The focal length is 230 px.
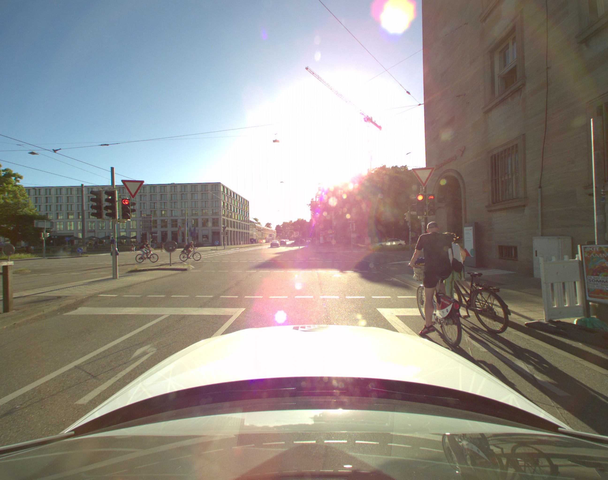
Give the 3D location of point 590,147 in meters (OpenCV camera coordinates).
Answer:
(4.45, -1.42, 3.60)

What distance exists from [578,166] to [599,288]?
4953mm

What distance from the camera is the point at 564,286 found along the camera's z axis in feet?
12.1

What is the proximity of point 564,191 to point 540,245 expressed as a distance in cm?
164

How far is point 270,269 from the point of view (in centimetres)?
1208

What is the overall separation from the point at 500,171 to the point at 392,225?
136 ft

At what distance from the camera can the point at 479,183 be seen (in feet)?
32.6

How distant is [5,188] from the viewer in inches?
1636

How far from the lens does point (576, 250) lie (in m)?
3.64

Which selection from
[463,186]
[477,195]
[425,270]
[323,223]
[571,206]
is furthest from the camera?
[323,223]

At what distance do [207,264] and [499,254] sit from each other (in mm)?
15102

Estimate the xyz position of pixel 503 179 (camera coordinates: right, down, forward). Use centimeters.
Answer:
(747, -224, 870)

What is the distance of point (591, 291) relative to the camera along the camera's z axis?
3559 mm

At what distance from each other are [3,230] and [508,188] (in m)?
63.2

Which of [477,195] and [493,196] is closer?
[493,196]

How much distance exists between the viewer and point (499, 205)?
29.0ft

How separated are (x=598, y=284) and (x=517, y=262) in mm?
5630

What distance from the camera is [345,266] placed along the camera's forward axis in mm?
13503

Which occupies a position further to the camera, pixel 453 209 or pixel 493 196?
pixel 453 209

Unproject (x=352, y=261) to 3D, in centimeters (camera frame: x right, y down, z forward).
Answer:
(311, 159, 1582)

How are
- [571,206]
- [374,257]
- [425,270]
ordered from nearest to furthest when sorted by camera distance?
[425,270]
[571,206]
[374,257]

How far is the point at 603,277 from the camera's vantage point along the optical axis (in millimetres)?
3459

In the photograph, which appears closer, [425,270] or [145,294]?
[425,270]
